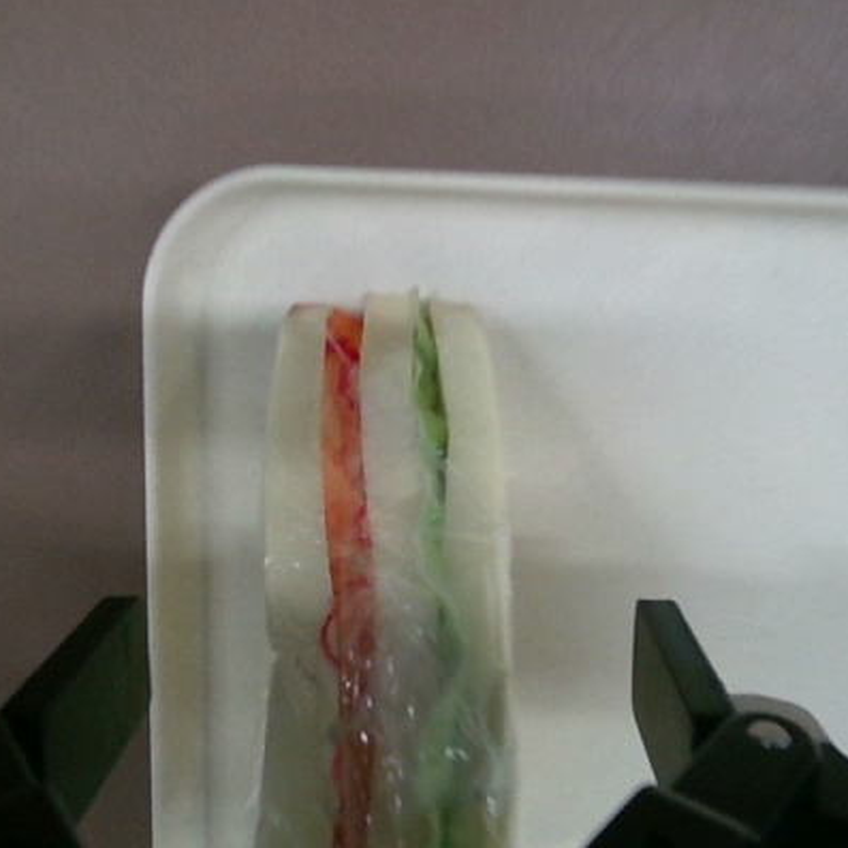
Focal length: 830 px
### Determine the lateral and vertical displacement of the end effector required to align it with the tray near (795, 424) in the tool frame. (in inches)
right: 3.7 in and up: 1.1 in

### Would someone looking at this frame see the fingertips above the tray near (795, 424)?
no

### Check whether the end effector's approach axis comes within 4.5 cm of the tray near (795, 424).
no

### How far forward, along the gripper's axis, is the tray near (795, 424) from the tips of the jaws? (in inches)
1.6 in

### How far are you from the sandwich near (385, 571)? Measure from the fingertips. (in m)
0.009 m

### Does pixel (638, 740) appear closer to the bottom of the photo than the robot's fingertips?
yes

